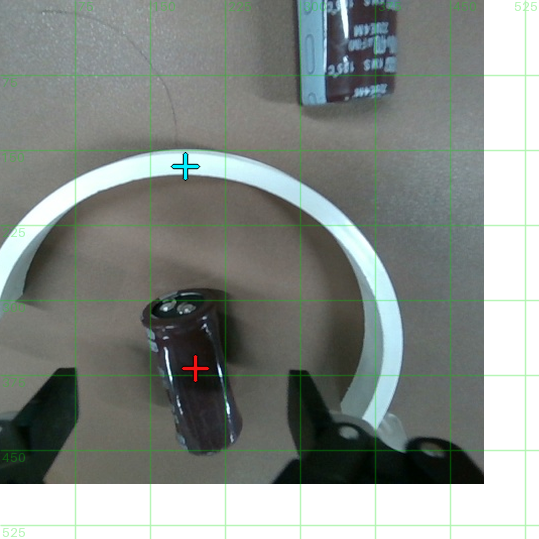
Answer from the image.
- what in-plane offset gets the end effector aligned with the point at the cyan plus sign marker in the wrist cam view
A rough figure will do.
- right 3 mm / up 91 mm
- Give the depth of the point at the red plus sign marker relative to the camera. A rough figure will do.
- 147 mm
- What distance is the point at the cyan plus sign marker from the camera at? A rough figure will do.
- 127 mm
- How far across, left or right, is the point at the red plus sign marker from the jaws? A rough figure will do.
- right 6 mm
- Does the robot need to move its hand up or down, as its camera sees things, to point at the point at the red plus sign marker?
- up
